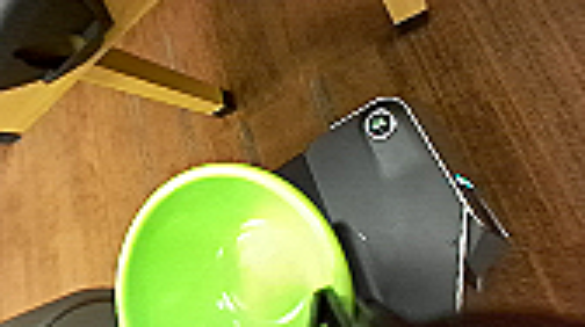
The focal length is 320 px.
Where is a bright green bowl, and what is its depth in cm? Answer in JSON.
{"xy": [231, 255], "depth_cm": 18.1}
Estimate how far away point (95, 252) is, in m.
1.675
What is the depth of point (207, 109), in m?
1.097
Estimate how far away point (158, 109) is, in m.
1.426
